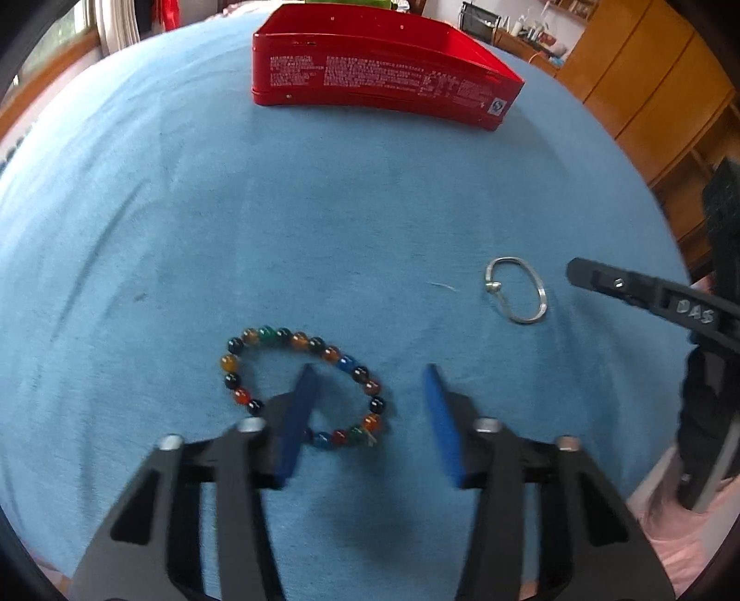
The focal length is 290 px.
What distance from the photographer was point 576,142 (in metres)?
0.319

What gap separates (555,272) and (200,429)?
0.806 feet

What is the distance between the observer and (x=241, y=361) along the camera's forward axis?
4.72 inches

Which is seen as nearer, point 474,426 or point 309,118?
point 474,426

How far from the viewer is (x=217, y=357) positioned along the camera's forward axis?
0.117 m

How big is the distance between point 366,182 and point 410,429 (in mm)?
147

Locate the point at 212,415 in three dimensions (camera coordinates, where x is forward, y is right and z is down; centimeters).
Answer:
(10.8, -7.3, 5.1)

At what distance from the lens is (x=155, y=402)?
0.101 m

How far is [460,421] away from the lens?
0.268 feet

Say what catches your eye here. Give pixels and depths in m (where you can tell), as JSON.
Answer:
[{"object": "blue cloth", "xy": [323, 230], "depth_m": 0.153}, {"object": "red open tin", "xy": [383, 83], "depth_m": 0.188}, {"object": "thin silver bangle", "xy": [517, 288]}]

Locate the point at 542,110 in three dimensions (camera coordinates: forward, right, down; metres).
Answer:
(0.333, 0.286, -0.328)

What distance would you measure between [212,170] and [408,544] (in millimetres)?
247

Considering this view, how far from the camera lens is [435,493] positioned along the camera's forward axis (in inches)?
4.51

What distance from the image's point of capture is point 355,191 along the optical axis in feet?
0.551

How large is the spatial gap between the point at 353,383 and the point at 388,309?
1.63 inches

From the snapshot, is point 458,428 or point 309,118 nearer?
point 458,428

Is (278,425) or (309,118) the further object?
(309,118)

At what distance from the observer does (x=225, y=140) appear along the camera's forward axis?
16.4 centimetres
